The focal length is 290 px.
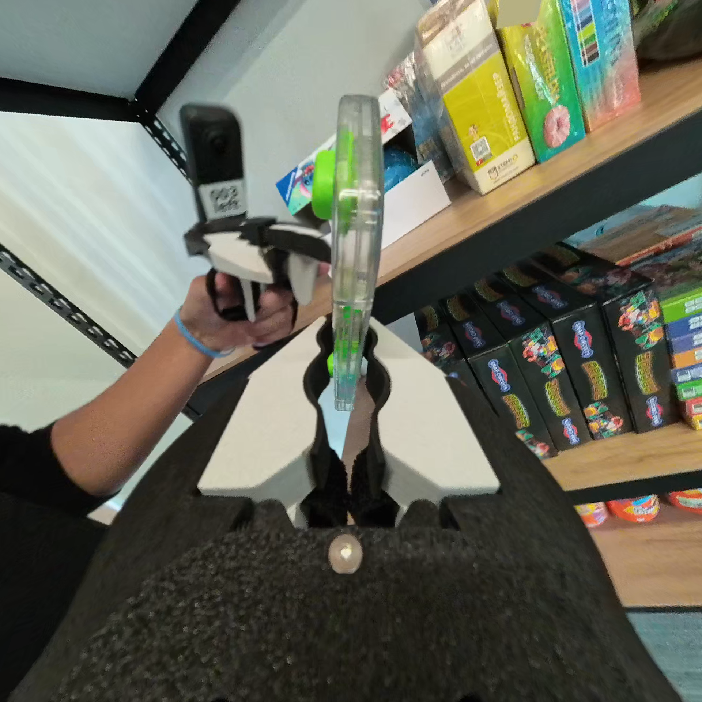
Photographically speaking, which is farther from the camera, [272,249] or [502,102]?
[502,102]

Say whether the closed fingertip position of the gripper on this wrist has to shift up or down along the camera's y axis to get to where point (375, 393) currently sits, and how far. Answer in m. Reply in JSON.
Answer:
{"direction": "down", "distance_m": 0.031}

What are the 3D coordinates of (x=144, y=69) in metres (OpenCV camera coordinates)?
(-0.518, -0.705, 0.738)

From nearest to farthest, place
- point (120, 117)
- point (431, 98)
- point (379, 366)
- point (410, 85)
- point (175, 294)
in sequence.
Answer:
point (379, 366)
point (431, 98)
point (410, 85)
point (120, 117)
point (175, 294)

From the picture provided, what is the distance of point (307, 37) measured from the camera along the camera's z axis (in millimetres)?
694

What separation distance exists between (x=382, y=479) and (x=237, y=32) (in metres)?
1.053

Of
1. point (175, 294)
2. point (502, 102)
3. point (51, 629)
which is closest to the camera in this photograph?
point (51, 629)

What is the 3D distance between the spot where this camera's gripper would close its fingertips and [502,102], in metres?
0.351

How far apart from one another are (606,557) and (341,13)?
157.9 cm

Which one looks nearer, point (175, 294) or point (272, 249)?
point (272, 249)

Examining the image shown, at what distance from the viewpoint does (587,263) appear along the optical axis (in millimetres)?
503

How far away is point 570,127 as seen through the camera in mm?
319

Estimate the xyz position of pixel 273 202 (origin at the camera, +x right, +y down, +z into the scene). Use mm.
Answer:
(-242, -463, 916)

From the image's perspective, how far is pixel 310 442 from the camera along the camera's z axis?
0.074 meters

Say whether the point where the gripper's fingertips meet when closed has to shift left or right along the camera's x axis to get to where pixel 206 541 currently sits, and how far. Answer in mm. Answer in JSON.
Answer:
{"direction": "left", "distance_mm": 26}

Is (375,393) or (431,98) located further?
(431,98)

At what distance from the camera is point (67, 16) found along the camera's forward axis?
20.37 inches

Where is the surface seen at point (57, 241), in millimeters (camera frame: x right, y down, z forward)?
(-1107, -414, 1110)

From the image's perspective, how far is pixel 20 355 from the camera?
3.313ft

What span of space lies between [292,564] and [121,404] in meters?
0.353

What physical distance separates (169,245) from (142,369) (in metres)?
0.936

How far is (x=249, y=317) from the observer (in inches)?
8.91

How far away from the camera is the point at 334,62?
0.711m

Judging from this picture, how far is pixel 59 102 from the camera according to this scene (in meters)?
0.624

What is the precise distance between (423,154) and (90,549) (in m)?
0.738

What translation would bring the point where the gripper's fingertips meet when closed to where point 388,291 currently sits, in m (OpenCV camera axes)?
(0.048, -0.060, 0.222)

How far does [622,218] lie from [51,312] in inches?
72.80
